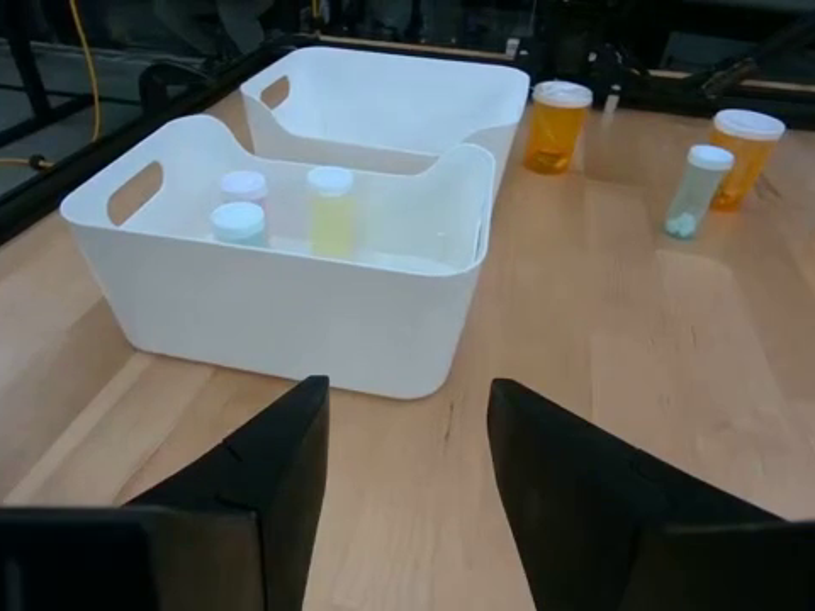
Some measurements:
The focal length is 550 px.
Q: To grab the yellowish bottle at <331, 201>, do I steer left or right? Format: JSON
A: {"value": "left"}
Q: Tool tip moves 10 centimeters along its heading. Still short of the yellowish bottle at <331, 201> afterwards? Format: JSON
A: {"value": true}
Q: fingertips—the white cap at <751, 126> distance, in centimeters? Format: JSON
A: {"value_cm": 42.2}
